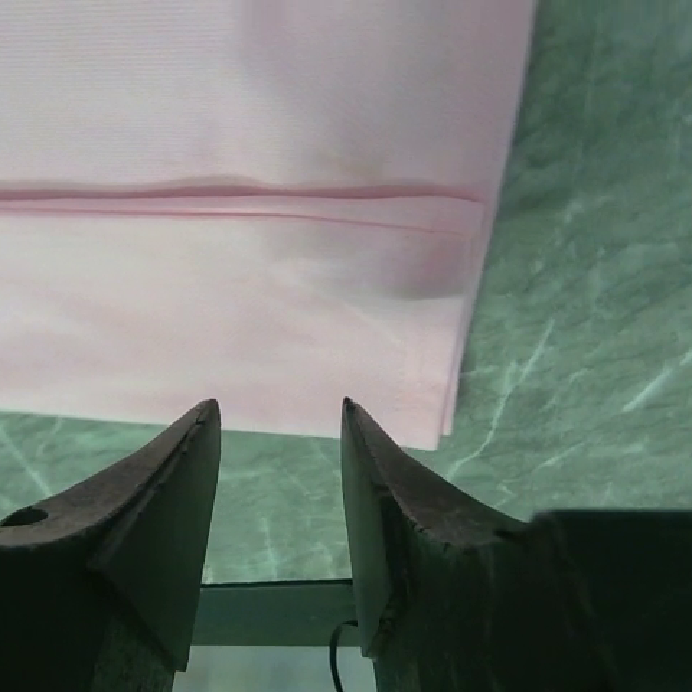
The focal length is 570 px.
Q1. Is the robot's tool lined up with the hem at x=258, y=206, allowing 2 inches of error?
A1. Yes.

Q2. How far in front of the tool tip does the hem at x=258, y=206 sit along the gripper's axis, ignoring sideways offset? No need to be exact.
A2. About 2 inches.

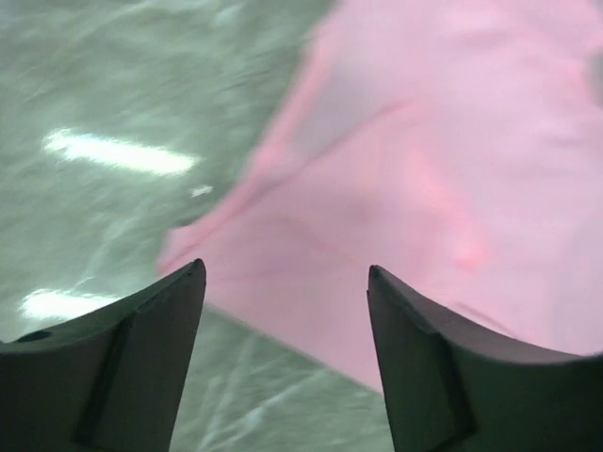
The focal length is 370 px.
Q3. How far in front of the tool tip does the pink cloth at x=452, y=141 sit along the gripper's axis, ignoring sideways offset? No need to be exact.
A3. About 7 inches.

